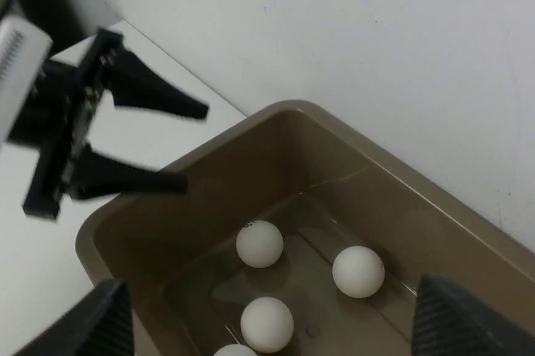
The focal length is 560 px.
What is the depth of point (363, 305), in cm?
45.3
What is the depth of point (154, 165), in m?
0.605
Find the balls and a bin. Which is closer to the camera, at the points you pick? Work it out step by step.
Balls: pixel (266, 324), depth ≈ 41.1 cm
Bin: pixel (193, 154), depth ≈ 45.8 cm
Depths: 41.1 < 45.8
Answer: balls
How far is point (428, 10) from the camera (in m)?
0.330
